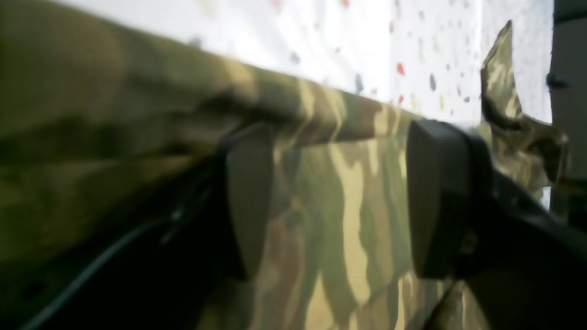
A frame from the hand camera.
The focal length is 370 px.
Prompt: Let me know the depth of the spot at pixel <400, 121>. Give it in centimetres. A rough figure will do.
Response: 21 cm

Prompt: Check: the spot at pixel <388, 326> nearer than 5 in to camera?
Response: no

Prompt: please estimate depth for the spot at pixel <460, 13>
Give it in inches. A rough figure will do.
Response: 13 in

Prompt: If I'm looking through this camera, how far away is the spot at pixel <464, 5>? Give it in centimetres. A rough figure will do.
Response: 33 cm

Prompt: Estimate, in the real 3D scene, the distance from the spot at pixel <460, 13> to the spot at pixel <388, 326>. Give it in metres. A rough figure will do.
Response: 0.28 m

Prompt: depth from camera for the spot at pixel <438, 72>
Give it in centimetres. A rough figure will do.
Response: 27 cm

